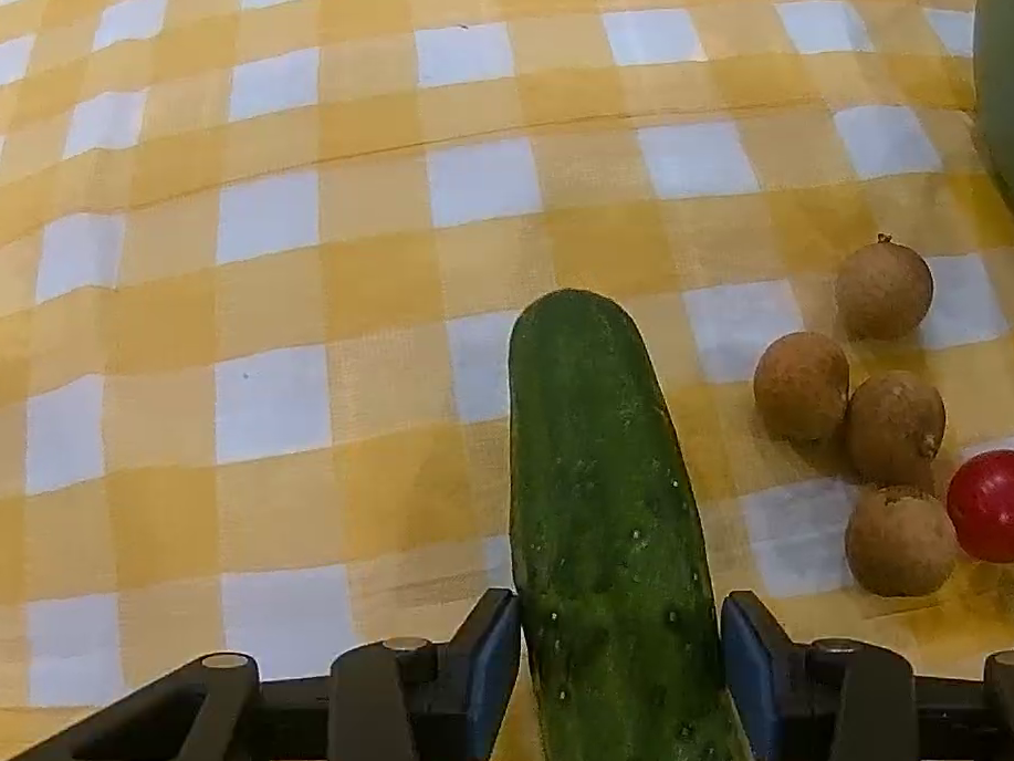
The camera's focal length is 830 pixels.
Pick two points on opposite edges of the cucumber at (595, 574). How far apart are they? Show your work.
Real size ≈ 3.5 cm
Endpoints: (518, 590), (704, 553)
Apparent size = sqrt((704 - 518)^2 + (590 - 553)^2) = 190 px
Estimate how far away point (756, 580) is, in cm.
18.9
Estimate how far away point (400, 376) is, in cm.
20.0
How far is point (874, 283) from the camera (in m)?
0.20
